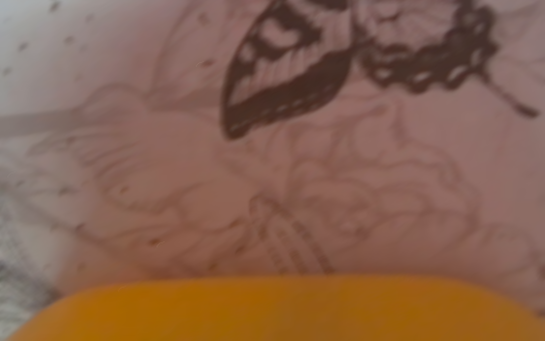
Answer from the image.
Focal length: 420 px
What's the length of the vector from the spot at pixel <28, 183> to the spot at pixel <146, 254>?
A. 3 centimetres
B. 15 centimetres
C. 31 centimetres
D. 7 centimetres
A. 3 centimetres
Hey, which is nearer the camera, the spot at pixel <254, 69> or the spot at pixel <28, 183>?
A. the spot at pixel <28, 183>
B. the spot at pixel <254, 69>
B. the spot at pixel <254, 69>
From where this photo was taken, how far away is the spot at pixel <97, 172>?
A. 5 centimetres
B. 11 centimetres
B. 11 centimetres
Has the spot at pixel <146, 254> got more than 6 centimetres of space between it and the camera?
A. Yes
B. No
A. Yes
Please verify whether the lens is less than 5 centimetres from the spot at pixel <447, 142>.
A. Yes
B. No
B. No
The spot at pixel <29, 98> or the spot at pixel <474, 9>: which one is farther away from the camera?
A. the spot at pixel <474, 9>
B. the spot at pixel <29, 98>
B. the spot at pixel <29, 98>
